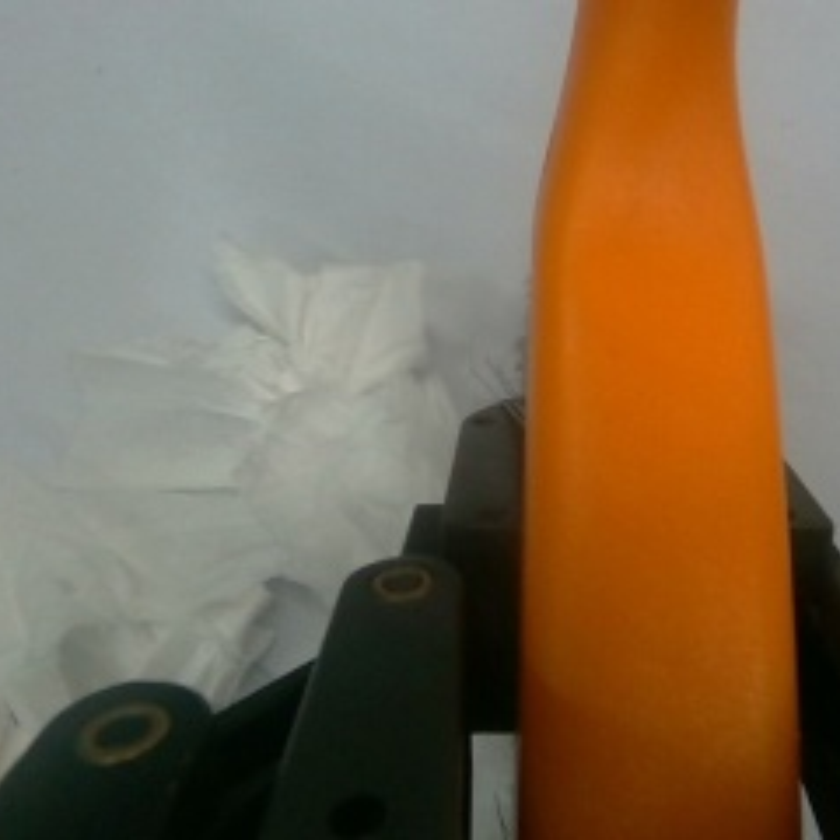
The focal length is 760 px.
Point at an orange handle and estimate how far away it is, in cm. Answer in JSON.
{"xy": [656, 659], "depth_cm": 6.7}
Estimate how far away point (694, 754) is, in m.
0.064
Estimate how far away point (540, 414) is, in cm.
7.9
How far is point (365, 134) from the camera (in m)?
0.175
